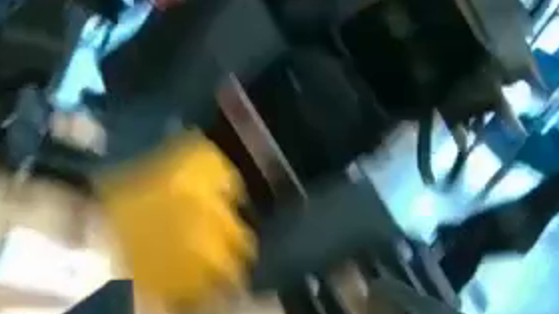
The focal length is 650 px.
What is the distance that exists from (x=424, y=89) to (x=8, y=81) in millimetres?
514

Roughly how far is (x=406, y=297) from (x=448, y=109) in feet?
0.429

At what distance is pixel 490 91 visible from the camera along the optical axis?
0.211m

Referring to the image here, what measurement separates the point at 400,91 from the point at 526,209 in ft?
2.144

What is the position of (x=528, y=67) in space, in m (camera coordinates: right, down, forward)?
(0.077, -0.028, 0.216)

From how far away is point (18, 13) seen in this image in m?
0.573

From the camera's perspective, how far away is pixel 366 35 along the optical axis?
219mm

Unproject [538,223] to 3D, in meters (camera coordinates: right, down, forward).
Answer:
(0.308, 0.081, 0.816)

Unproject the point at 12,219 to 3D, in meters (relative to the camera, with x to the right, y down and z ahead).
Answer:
(-0.254, 0.059, 0.590)

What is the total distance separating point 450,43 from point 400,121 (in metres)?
0.031

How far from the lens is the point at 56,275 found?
0.526 metres

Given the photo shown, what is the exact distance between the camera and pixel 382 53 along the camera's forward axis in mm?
220

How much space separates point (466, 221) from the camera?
85.1 cm

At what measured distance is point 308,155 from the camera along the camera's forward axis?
8.68 inches

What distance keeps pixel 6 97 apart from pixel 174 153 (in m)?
0.544

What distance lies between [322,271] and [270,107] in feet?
0.185

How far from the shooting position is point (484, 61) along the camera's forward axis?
208 mm

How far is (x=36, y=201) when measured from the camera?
2.076ft
